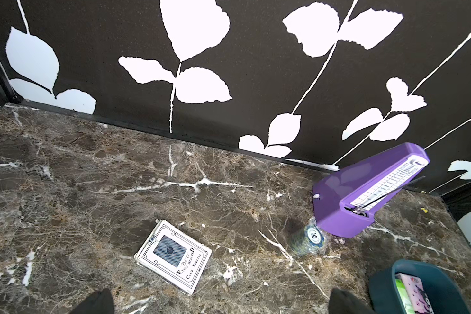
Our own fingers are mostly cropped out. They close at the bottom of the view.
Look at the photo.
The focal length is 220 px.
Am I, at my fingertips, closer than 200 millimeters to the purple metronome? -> No
